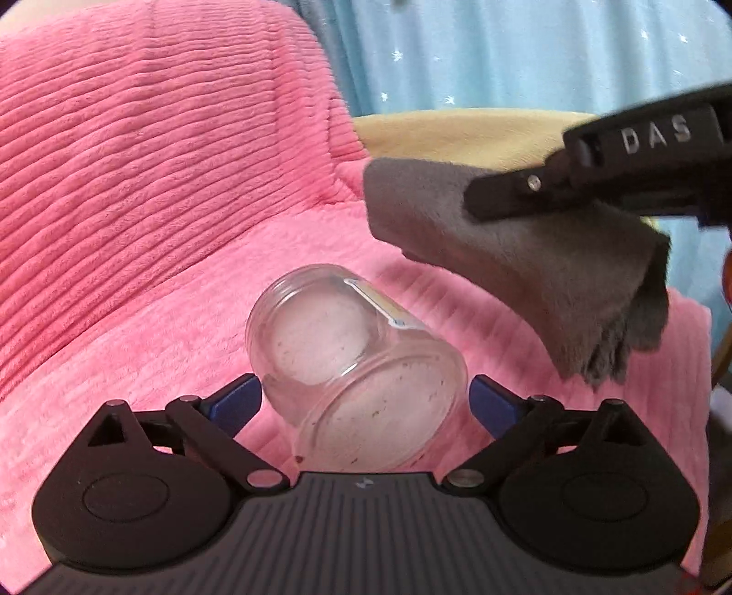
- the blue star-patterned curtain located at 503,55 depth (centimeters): 42.9
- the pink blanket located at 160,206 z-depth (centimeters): 36.6
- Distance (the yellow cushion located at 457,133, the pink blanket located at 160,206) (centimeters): 41.6
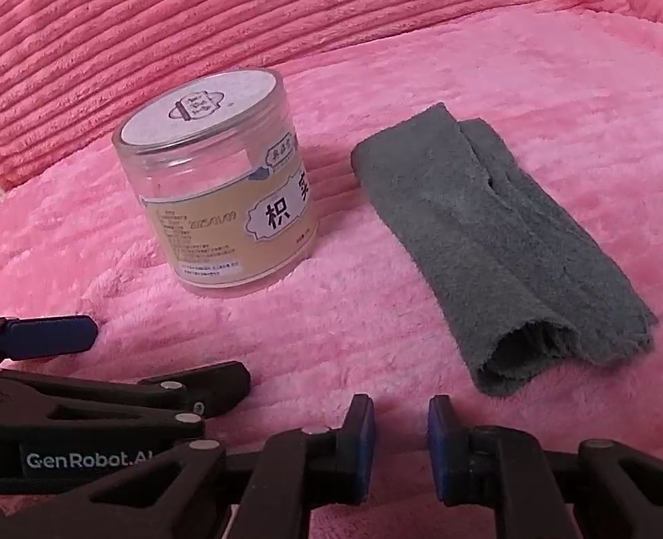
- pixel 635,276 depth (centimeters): 18.2
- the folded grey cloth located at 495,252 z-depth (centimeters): 20.4
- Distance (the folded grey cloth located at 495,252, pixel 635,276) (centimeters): 5.9
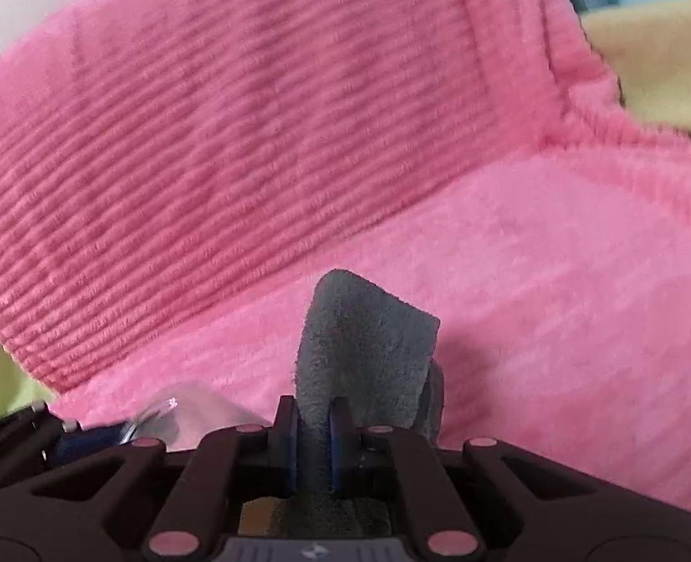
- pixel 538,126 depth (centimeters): 48.0
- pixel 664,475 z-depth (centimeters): 14.2
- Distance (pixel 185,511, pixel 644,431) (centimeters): 18.1
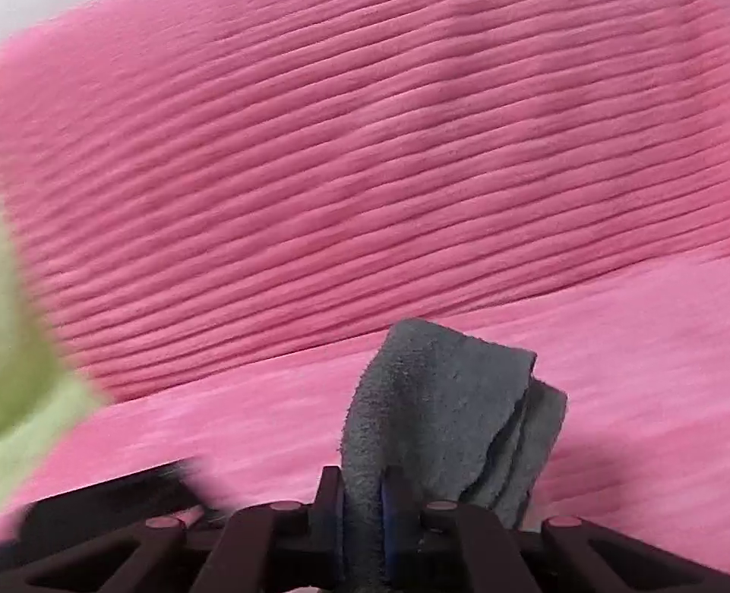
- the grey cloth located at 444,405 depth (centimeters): 16.2
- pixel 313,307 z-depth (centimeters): 53.4
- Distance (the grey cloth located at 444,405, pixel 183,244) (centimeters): 42.2
